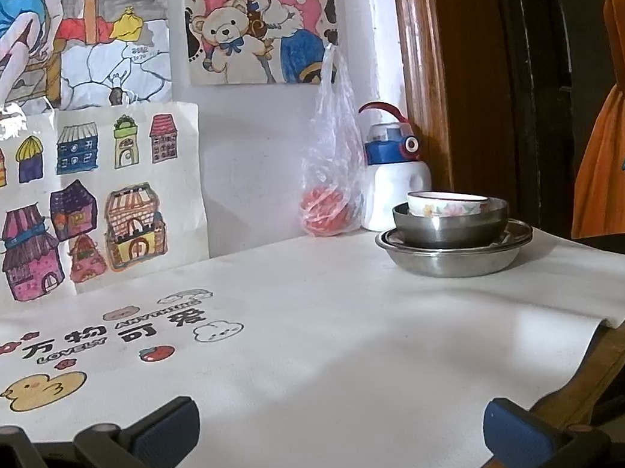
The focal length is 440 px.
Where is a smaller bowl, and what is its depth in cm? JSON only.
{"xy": [424, 203], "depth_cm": 43.2}
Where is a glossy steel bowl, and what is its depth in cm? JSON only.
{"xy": [474, 230], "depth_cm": 41.3}
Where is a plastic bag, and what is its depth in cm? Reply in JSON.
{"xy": [334, 159], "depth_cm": 58.7}
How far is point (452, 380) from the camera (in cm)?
23.6
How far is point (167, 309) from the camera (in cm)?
40.5
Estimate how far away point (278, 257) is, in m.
0.568
